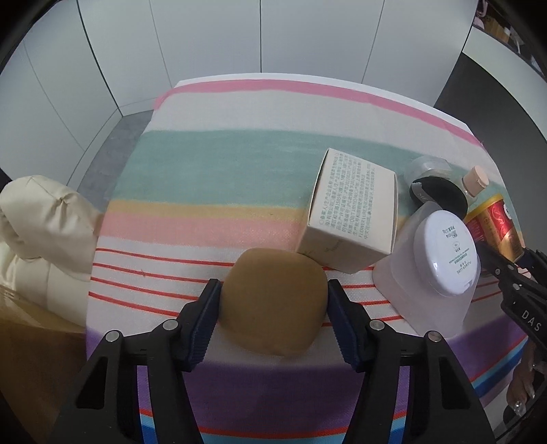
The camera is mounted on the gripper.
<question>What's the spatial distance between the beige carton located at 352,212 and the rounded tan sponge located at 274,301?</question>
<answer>6.0 cm</answer>
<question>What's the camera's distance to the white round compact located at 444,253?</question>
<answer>9.2 cm</answer>
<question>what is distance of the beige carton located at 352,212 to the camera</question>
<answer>9.1 cm</answer>
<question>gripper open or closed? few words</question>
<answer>open, fingers apart</answer>
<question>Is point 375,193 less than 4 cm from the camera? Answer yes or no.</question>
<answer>no</answer>
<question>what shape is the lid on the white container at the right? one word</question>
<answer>round</answer>
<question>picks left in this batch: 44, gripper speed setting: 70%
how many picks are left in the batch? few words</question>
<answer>44 picks</answer>
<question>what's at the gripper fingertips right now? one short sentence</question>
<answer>A rounded brown object is between the fingertips.</answer>
